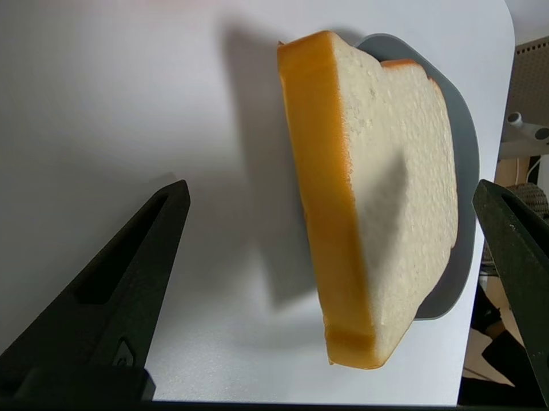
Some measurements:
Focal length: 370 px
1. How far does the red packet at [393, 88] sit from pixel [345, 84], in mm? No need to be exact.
not in view
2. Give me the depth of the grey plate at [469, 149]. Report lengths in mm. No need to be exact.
234 millimetres
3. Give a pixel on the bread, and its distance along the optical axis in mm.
[404, 188], 143 millimetres
